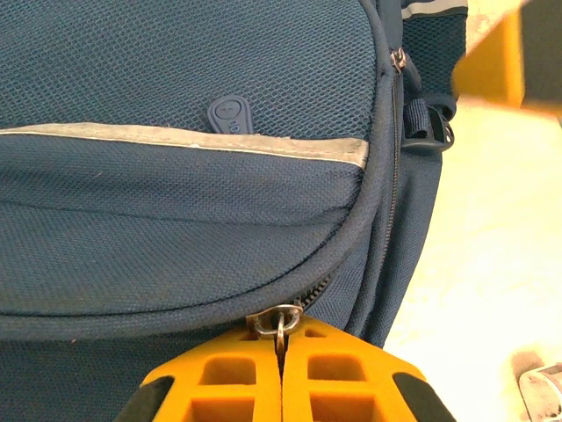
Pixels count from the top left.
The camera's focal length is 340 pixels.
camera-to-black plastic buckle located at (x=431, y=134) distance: 19.1 cm
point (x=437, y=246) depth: 23.8 cm
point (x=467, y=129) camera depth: 28.0 cm
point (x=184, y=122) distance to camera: 9.3 cm
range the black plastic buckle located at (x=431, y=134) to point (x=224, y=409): 17.9 cm
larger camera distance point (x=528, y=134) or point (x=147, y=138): point (x=528, y=134)
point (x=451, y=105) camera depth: 20.7 cm
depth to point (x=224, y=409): 6.0 cm
